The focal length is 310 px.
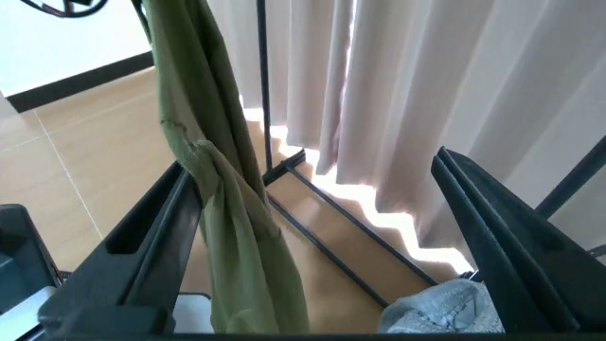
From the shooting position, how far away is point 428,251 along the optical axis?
101.0 cm

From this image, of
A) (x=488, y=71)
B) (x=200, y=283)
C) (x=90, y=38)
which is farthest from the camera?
(x=90, y=38)

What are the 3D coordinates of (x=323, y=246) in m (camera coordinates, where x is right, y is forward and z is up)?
(0.068, 1.036, -0.252)

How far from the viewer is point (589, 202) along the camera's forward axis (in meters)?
0.602

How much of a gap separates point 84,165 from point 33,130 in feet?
1.448

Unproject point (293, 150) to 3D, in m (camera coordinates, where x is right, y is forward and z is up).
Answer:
(-0.043, 1.330, 0.093)

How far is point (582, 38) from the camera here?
485 millimetres

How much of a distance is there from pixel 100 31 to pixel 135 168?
35.67 inches

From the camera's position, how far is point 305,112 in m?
1.156

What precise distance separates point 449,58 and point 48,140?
1.674 m

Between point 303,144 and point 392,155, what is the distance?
1.494 ft

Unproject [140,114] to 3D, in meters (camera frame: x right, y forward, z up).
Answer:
(-0.812, 1.522, 0.288)

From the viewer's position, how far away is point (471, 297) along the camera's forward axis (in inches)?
16.14

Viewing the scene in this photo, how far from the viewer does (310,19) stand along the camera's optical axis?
2.914ft

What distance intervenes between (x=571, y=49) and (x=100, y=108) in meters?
1.818

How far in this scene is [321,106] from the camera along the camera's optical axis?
3.646 ft

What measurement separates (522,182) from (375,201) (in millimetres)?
477

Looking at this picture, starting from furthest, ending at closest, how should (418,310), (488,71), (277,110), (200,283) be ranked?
(277,110) → (200,283) → (488,71) → (418,310)

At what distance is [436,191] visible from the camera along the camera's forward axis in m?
0.869

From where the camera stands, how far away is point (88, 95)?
5.374ft

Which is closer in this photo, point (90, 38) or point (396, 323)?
point (396, 323)

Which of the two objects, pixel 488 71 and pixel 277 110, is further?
pixel 277 110

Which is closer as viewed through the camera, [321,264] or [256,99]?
[321,264]
